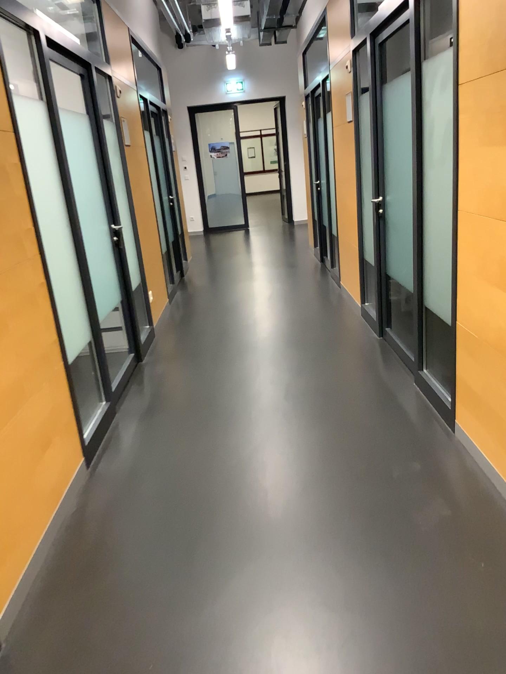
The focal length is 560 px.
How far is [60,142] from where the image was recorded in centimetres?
284

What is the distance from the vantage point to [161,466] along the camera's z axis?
2.72 m

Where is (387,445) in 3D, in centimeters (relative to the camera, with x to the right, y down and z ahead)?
(65, 55, 269)

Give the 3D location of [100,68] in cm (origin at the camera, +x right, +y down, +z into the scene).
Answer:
(-103, -178, 382)

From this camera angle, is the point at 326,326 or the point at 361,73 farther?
the point at 326,326

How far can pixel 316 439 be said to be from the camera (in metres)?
2.82

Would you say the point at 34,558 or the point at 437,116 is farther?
the point at 437,116

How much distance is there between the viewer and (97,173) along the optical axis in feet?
12.3

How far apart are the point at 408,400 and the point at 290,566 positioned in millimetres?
1435

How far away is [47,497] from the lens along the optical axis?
7.32 feet

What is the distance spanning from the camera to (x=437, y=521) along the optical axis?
2.12 meters

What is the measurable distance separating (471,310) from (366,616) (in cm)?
130

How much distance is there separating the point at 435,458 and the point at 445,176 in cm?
135

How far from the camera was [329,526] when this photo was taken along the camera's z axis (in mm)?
2148

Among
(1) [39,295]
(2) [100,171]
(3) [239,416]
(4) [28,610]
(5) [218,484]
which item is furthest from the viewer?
(2) [100,171]

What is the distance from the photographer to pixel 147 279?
15.9 ft

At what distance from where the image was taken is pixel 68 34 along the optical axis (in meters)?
3.15

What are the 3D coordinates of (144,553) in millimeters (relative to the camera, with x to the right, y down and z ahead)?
(-400, 837, 2104)

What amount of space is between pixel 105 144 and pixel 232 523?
2752mm

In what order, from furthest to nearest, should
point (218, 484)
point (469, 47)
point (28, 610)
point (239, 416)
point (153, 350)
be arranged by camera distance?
point (153, 350)
point (239, 416)
point (218, 484)
point (469, 47)
point (28, 610)

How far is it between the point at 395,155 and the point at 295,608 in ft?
9.16

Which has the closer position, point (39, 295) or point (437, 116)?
point (39, 295)

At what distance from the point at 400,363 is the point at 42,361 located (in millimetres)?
2249
